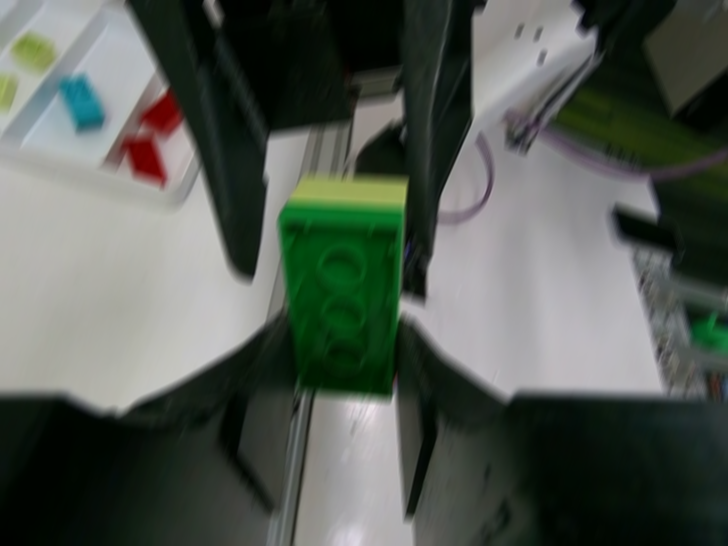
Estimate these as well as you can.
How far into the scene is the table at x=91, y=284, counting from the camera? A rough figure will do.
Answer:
Somewhere near 45 cm.
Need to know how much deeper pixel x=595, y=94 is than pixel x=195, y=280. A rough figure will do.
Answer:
Just about 222 cm.
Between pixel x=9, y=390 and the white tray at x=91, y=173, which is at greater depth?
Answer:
The white tray at x=91, y=173, I'd say.
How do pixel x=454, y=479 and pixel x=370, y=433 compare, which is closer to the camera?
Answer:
Should be pixel x=454, y=479.
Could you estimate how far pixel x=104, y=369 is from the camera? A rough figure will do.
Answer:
Close to 42 cm.
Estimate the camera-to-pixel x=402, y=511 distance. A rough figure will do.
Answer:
It's 45 cm away.
